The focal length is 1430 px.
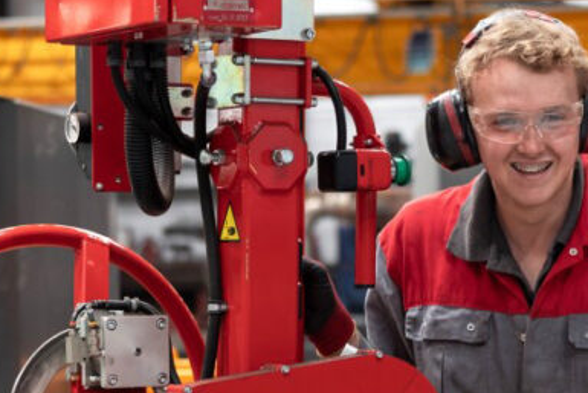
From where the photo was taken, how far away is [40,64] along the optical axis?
9.18 metres

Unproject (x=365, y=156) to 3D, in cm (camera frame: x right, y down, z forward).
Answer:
(10, -6, 203)

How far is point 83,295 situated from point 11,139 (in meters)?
1.65

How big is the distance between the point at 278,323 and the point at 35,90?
302 inches

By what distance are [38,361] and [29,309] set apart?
5.36ft

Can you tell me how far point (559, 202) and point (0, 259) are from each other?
1.85 meters

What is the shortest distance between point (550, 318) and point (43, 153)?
1943 mm

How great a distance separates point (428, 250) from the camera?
2472mm

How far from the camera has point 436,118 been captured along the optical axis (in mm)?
2350

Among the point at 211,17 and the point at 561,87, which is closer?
the point at 211,17

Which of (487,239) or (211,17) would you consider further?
(487,239)

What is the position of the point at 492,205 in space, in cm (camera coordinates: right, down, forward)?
(33, 2, 241)

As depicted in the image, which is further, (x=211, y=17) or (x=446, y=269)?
(x=446, y=269)

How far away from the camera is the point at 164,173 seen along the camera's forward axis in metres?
2.09

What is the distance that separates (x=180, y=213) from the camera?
13.7 m

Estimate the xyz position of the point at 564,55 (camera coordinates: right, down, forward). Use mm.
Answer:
(414, -215, 2194)

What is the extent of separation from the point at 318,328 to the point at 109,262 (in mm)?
338

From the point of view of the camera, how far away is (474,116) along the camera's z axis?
2268 millimetres

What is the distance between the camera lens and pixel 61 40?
200 centimetres

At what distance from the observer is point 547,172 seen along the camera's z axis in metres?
2.24

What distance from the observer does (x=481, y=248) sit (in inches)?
93.4
